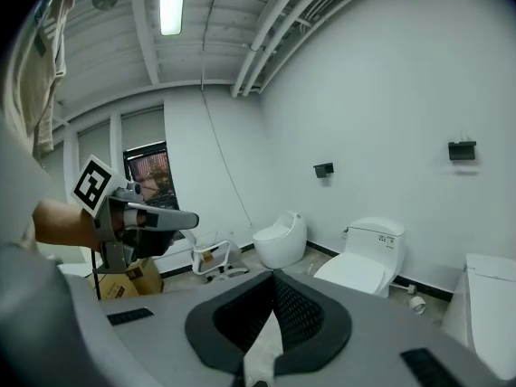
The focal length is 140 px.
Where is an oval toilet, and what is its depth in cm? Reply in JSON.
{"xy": [282, 239], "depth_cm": 144.7}
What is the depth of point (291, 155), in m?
1.760
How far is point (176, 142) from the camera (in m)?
1.545
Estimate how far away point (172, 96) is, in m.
1.425
